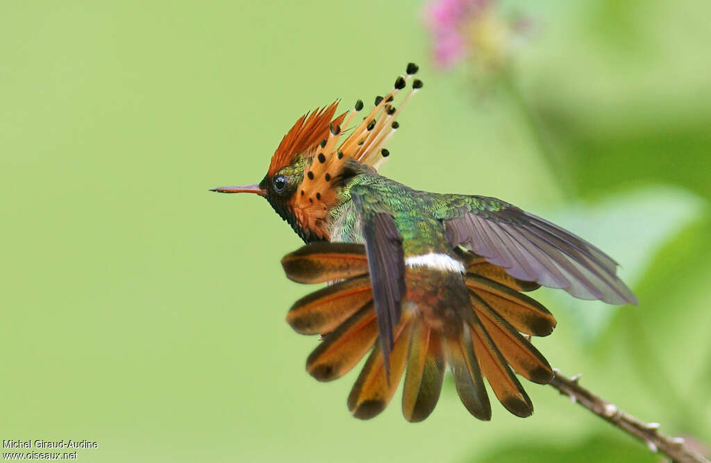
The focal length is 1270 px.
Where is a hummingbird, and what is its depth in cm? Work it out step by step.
Location: (416, 270)
Edge pixels: (273, 156), (553, 375)
Apparent size = sqrt((553 - 273)**2 + (375 - 156)**2) = 355 px
Actual size ~ 5.2 cm
Distance from the camera = focal length * actual size / apparent size = 1270 * 5.2 / 355 = 18.6 cm
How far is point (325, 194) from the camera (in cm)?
20.6
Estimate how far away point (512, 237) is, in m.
0.192
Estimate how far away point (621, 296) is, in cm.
18.1
